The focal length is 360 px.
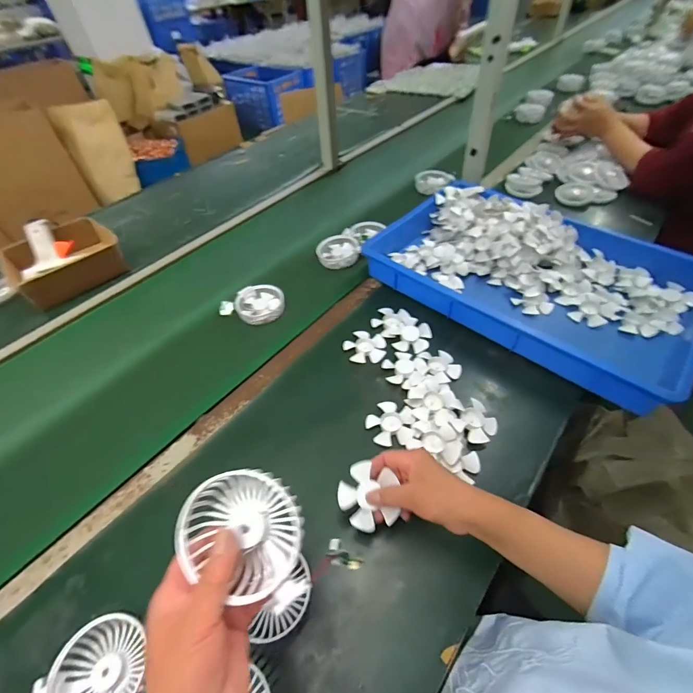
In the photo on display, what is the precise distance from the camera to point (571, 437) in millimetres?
1273

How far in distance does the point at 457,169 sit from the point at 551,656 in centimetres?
112.7

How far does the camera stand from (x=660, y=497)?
0.91m

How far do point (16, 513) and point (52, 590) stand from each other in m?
0.18

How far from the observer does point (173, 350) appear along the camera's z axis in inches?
28.41

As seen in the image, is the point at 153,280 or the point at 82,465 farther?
the point at 153,280

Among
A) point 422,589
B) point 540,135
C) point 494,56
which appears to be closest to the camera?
point 422,589

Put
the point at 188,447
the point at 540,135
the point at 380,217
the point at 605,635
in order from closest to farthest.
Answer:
1. the point at 605,635
2. the point at 188,447
3. the point at 380,217
4. the point at 540,135

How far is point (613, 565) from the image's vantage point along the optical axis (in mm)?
342

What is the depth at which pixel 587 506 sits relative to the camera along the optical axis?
3.138 ft

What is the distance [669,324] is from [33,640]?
1.02 metres

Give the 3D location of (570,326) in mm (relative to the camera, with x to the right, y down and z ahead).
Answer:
(398, -36, 644)

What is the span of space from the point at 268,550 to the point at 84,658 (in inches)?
10.75

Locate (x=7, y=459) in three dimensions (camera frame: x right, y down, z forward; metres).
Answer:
(-0.506, 0.168, 0.542)

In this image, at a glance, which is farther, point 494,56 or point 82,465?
point 494,56

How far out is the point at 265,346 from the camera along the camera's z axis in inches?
31.29

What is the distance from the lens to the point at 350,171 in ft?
3.80

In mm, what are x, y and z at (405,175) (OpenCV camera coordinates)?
(182, -531, 1126)

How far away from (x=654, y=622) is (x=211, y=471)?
520mm

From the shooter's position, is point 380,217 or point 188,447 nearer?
point 188,447

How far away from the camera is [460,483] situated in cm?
38.4

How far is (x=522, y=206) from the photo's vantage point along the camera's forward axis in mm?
792

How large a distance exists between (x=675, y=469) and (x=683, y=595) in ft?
2.95
